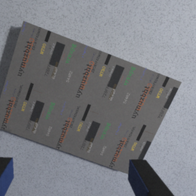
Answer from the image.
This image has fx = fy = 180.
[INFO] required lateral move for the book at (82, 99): Right
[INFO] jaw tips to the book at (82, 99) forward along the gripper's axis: 5 in
